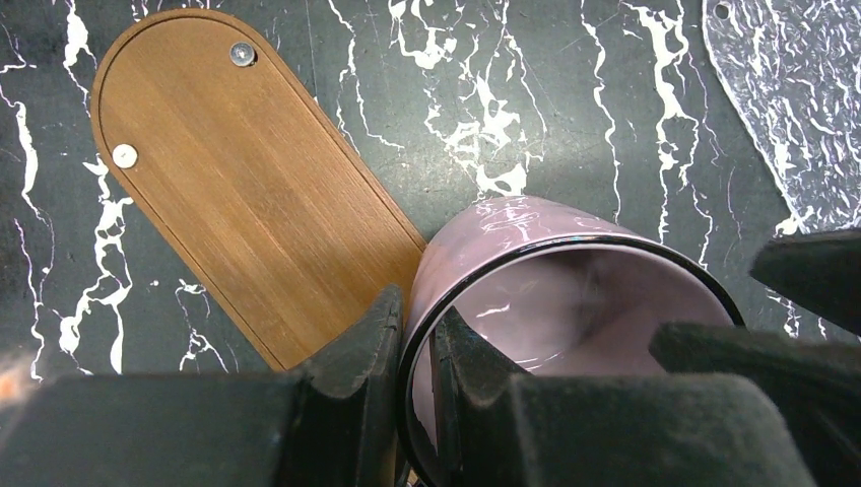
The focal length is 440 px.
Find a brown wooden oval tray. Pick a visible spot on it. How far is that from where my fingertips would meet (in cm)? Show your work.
Where the fingertips would meet: pixel (415, 300), depth ≈ 14.9 cm
Brown wooden oval tray: pixel (234, 203), depth ≈ 21.5 cm
Ahead = object depth - fingertip depth = 21.5 - 14.9 = 6.6 cm
Right of the fingertips ≈ -9.0 cm
Down from the fingertips ≈ -3.9 cm
Total distance = √(ahead² + right² + down²) = √(6.6² + (-9.0)² + (-3.9)²) = 11.8 cm
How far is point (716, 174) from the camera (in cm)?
24.5
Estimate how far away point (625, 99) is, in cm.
24.1
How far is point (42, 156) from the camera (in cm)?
23.7
